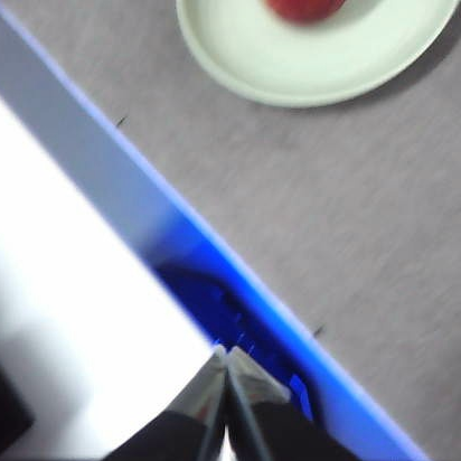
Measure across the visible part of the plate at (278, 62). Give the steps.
Real span ≈ 15.9 cm
Opposite edges: (193, 53), (420, 53)
Span in the image = 420 - 193 = 227 px
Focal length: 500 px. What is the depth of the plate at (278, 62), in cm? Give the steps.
Distance = focal length · real span / span in the image = 500 · 15.9 / 227 = 35.0 cm
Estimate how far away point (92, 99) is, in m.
0.397
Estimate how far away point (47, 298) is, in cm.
37.1
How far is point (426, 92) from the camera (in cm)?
34.5
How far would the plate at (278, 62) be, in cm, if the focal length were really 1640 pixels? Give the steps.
Distance = focal length · real span / span in the image = 1640 · 15.9 / 227 = 114.9 cm
